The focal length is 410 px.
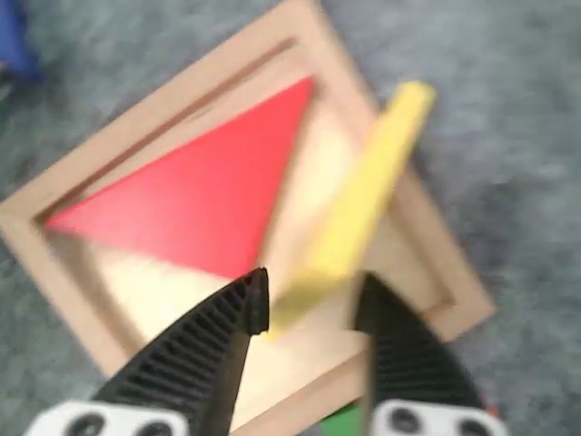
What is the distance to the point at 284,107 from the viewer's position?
0.13m

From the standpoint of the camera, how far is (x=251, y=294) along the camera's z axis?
11.3cm

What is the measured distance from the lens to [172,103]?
13.2cm

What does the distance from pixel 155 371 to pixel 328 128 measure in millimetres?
88

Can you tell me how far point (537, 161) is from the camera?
0.14 m

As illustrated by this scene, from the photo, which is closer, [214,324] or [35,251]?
[214,324]

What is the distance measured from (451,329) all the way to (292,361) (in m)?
0.06

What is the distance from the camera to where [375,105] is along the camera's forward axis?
135 millimetres

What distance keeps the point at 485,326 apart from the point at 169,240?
0.370 feet

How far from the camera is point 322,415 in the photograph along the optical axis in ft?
0.48

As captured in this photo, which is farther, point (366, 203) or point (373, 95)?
point (373, 95)

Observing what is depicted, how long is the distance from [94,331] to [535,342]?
153 millimetres

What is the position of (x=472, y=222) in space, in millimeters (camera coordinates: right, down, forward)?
(59, 2, 140)

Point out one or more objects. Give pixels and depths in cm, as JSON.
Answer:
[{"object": "tray", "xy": [155, 114], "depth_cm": 13.3}, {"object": "red triangle", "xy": [200, 200], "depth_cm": 13.1}]

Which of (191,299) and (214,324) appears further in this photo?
(191,299)

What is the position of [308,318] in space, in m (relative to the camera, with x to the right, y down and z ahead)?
(0.003, 0.036, 0.146)

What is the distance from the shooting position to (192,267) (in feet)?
0.44

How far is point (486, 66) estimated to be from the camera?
0.13 meters
